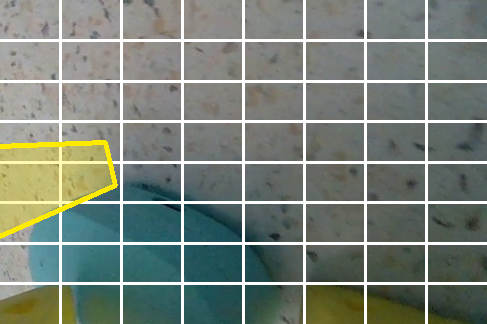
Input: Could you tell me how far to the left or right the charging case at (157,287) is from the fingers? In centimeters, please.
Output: left by 0.6 cm
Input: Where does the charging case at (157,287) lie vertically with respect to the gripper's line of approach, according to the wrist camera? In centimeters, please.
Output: up by 1.1 cm
